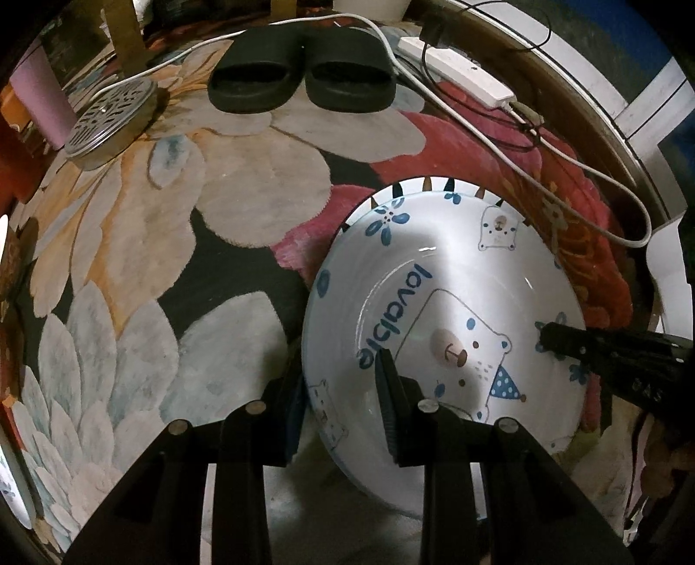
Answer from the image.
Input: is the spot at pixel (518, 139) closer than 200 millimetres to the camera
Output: No.
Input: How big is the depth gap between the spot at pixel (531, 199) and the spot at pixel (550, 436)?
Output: Roughly 119 millimetres.
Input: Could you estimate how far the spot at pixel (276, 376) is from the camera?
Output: Roughly 153 millimetres.
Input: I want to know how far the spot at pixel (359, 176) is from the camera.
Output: Roughly 201 millimetres.
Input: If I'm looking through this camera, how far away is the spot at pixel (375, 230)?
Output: Roughly 138 millimetres.
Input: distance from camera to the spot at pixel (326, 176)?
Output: Roughly 197 millimetres.
